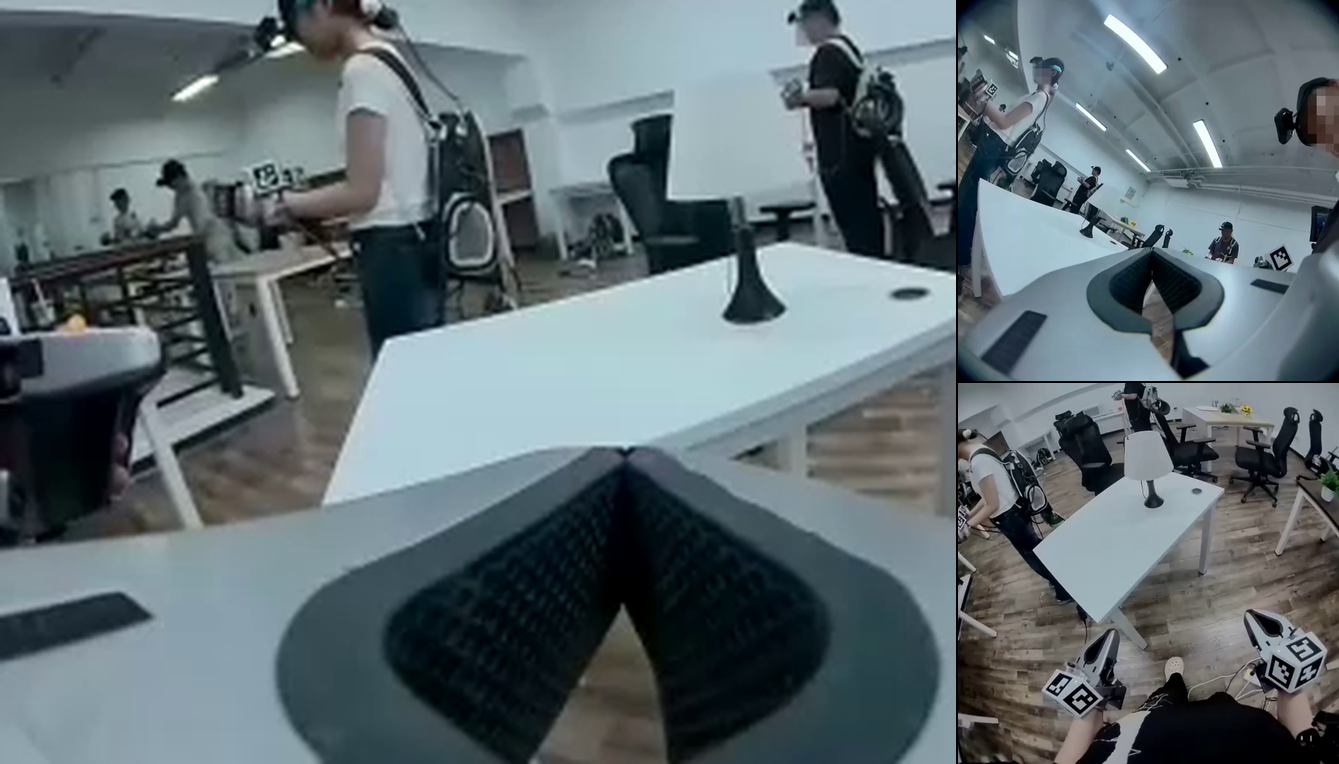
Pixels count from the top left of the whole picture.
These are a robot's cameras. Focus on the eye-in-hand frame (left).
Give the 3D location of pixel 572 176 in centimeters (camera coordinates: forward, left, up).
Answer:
(525.5, -92.8, 207.9)

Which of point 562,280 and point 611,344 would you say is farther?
point 562,280

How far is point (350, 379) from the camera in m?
3.409

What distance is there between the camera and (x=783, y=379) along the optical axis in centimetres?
55.9

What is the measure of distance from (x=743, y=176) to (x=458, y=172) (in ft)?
2.485

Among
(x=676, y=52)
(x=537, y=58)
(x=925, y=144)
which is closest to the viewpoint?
(x=925, y=144)

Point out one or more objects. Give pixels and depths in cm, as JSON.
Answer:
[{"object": "lamp", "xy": [747, 273], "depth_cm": 73.4}, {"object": "table", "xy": [621, 354], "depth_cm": 76.0}]

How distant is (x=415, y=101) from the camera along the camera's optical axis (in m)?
1.153

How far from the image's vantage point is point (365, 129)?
111.6 centimetres

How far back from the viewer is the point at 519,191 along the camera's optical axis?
5.679m

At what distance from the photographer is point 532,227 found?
19.066 ft

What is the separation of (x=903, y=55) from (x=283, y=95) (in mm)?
6324

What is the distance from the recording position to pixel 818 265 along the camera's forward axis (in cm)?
87.4

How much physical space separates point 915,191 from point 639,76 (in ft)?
12.288

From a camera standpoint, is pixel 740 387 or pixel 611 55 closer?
pixel 740 387

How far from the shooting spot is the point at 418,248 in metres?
1.237

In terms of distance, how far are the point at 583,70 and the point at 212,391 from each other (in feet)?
13.902

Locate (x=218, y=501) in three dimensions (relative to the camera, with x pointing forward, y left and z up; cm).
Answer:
(232.1, 104.9, -51.8)
